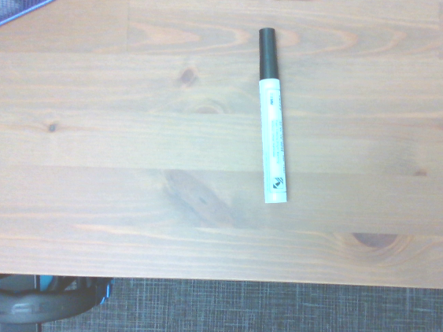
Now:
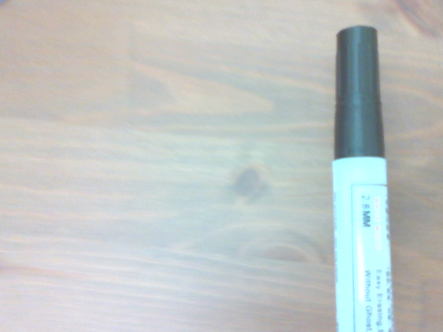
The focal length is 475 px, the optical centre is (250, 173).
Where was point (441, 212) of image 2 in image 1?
[281, 87]
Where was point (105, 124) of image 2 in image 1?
[114, 49]
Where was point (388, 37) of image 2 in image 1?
[255, 0]
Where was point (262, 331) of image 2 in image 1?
[196, 149]
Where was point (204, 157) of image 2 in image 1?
[165, 64]
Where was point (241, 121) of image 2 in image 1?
[183, 45]
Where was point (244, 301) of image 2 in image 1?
[187, 135]
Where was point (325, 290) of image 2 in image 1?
[226, 128]
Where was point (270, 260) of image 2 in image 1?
[199, 114]
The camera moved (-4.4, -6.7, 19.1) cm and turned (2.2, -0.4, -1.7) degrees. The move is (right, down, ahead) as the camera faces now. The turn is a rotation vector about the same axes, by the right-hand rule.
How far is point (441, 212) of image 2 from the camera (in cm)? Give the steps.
Match in image 1: (281, 87)
Lens distortion: small
With the camera's turn undone = (281, 87) rotated by (-2.2, 0.4, 1.7) degrees = (286, 107)
Shift in x = 286 - 441 = -155 px
Pixels from centre = 286 - 250 = 36 px
Depth = (focal length * move right - pixels from centre * move ahead) / shift = (475 * (-4.4) - 36 * 19.1) / (-155) = (-2090 - 687.6) / (-155) = -2777.6 / (-155) = 17.9 cm
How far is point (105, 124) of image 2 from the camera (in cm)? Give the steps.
Match in image 1: (114, 49)
Lens distortion: small
With the camera's turn undone = (114, 49) rotated by (-2.2, 0.4, 1.7) degrees = (122, 65)
Shift in y = 65 - 124 = -59 px
Pixels from centre = 65 - 173 = -108 px
Depth = (focal length * move down - pixels from centre * move ahead) / shift = (475 * (-6.7) - (-108) * 19.1) / (-59) = (-3182.5 - (-2062.8)) / (-59) = -1119.7 / (-59) = 19.0 cm
